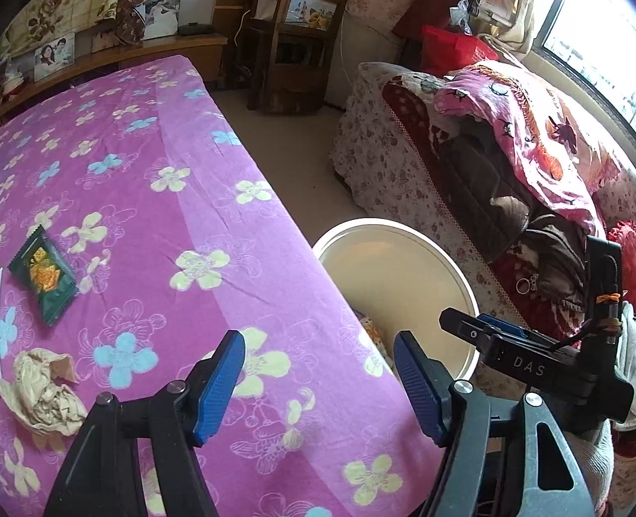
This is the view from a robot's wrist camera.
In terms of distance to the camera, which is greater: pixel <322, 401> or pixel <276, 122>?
Pixel <276, 122>.
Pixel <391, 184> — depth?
736 mm.
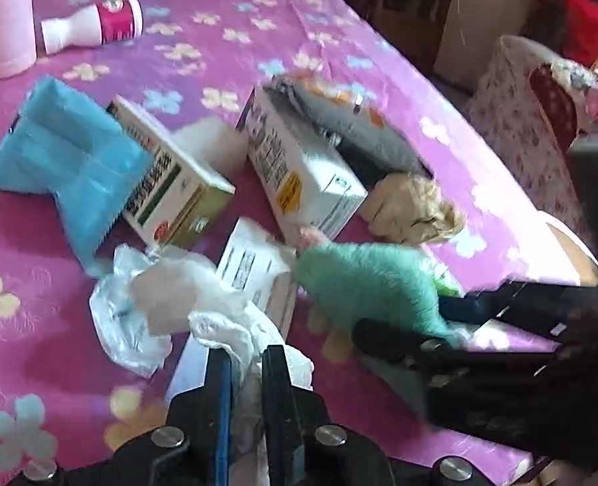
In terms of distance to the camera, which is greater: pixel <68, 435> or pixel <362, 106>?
Pixel <362, 106>.
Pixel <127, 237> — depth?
228 mm.
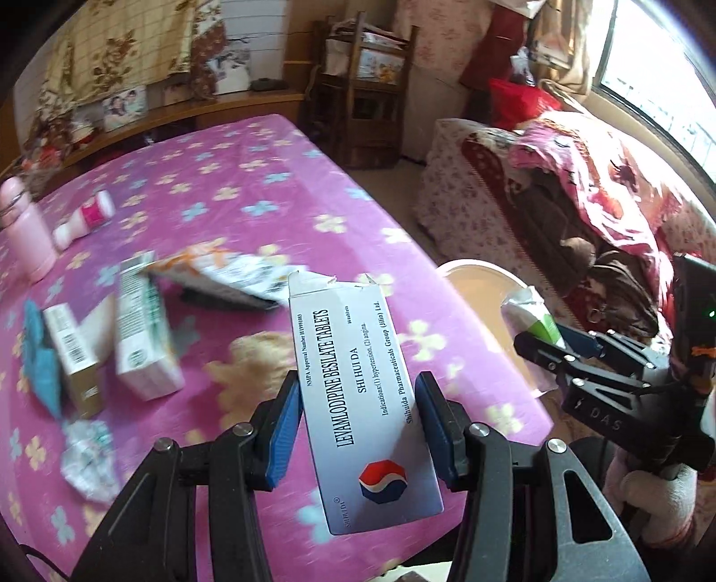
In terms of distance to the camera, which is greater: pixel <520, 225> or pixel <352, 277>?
Pixel <520, 225>.
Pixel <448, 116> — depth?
1273 mm.
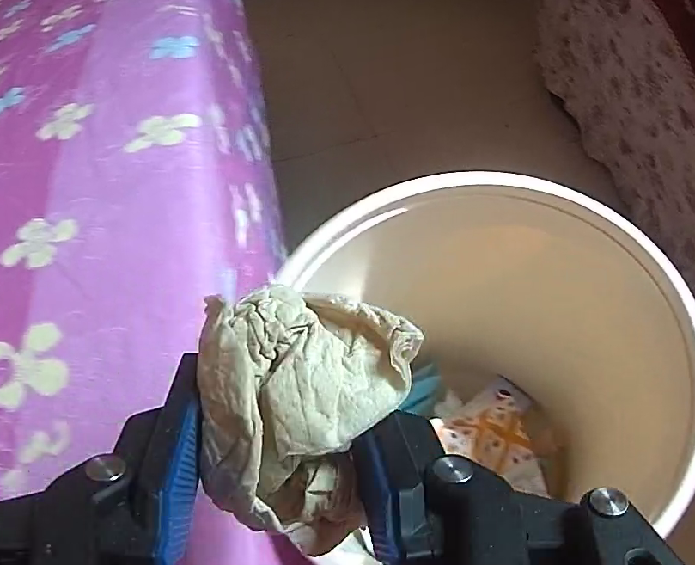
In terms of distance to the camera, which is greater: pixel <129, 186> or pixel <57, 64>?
Pixel <57, 64>.
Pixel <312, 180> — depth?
860 mm.
